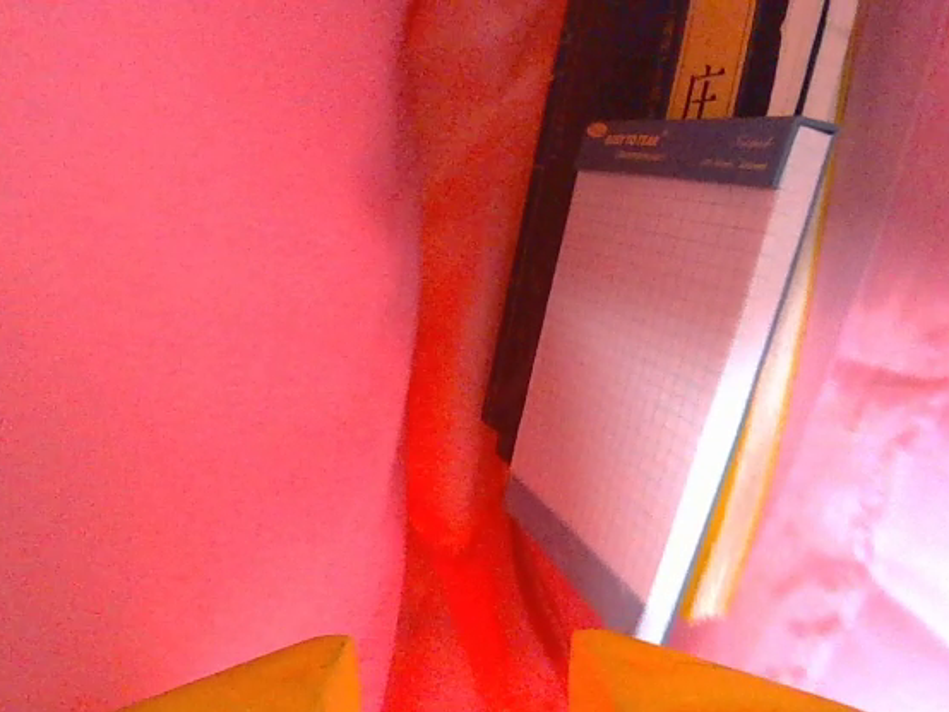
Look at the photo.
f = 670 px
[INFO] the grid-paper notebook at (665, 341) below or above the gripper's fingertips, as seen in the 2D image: above
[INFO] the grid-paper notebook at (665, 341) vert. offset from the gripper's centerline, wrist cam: up: 11 millimeters
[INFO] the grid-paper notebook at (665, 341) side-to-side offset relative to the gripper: right: 58 millimeters
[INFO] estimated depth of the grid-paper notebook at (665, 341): 185 millimeters
